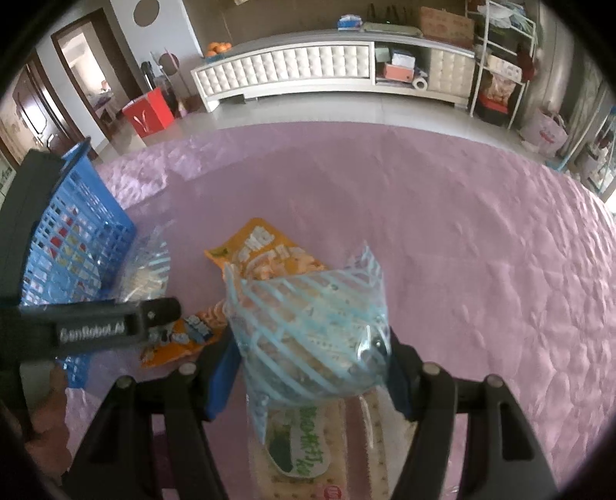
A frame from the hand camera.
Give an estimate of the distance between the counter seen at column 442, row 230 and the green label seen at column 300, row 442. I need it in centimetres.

18.1 centimetres

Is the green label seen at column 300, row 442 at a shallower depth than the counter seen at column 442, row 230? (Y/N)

Y

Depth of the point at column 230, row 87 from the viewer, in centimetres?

114.7 centimetres

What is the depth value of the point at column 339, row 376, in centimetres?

7.7 centimetres

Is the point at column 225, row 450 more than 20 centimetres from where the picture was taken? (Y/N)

N

